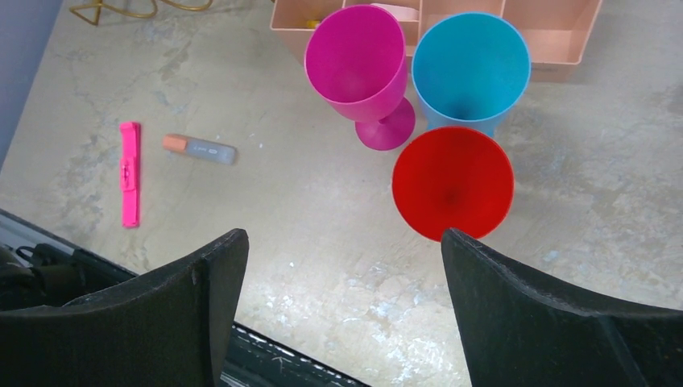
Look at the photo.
Along the camera's viewing axis, point column 526, row 178 is 38 cm out.
Comparing point column 440, row 231 with point column 604, row 210, the nearer to the camera is point column 440, row 231.
The actual distance between point column 171, row 129 and point column 604, row 210 is close to 57 cm.
Along the camera's viewing axis, point column 571, row 81 is 38 cm out.
The z-distance from the camera to point column 467, row 184 is 29 cm.
The range from the camera to point column 171, row 129 is 52 cm.
From the lens, point column 606, row 84 is about 37 cm away.
Taking depth into account, point column 440, row 231 and point column 571, row 81 are 27 cm apart.
